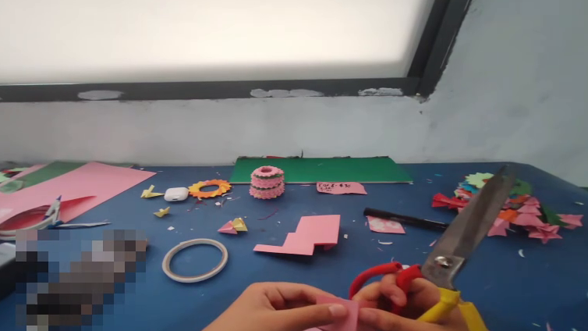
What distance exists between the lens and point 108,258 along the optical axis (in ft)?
1.02

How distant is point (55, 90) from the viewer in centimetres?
55.1

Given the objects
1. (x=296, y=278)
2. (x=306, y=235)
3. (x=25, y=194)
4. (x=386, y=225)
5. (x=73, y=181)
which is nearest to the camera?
(x=296, y=278)

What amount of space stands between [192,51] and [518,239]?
717mm

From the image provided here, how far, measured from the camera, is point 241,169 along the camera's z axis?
59.8cm

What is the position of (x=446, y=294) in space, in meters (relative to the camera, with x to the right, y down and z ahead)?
(0.104, 0.116, 0.162)

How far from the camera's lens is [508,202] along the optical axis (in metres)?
0.42

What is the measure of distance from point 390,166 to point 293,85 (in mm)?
328

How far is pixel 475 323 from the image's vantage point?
0.478 feet

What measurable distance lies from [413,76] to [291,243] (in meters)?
0.53

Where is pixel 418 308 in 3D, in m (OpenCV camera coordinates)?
(0.097, 0.147, 0.183)

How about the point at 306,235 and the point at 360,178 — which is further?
the point at 360,178

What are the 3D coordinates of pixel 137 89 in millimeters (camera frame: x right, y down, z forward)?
(-336, -211, 558)

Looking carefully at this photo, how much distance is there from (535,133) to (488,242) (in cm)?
46.3

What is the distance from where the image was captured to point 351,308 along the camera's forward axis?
169 mm

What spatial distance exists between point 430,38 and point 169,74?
51.4 cm

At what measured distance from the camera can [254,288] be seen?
188 mm

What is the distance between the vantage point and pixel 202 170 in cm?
60.9

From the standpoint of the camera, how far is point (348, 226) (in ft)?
1.36

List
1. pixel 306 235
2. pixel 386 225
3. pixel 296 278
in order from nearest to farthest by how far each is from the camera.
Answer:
1. pixel 296 278
2. pixel 306 235
3. pixel 386 225

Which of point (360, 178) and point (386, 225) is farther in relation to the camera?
point (360, 178)

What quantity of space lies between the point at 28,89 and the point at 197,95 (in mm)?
364
